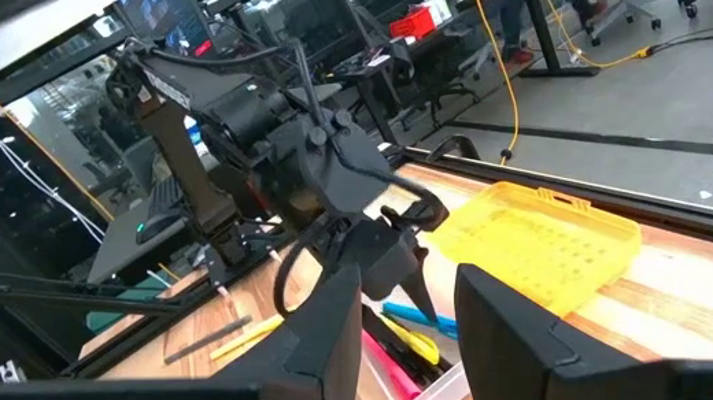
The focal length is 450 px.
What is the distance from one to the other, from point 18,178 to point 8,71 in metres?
0.699

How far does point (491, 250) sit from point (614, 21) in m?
3.882

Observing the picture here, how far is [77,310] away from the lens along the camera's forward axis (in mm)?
694

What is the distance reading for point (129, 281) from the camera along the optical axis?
1.035 metres

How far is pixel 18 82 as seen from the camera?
293.4cm

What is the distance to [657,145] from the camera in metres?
1.992

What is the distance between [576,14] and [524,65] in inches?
23.99

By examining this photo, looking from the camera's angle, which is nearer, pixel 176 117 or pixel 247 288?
pixel 176 117

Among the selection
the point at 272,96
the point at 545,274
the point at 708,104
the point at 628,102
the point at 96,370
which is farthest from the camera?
the point at 628,102

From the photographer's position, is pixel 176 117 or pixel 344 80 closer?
pixel 176 117

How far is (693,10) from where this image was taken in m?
2.966

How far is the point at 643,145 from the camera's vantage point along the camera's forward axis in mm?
2044

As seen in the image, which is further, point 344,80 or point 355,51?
point 355,51

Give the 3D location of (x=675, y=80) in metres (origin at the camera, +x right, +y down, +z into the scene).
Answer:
(1.761, -0.663, 2.399)

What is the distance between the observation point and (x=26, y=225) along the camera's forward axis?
3.070m

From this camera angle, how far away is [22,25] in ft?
9.231

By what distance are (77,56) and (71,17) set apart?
25.8 cm

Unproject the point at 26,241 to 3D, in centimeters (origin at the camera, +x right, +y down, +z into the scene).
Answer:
(-229.2, 29.1, 308.6)

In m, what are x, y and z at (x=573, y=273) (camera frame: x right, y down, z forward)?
(0.206, 0.069, 0.413)

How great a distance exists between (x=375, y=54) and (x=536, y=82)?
146.1cm

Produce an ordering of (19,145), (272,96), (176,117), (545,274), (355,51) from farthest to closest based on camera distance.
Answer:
(355,51), (19,145), (176,117), (545,274), (272,96)

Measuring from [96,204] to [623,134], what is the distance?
3389 mm

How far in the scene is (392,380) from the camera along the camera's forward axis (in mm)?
407
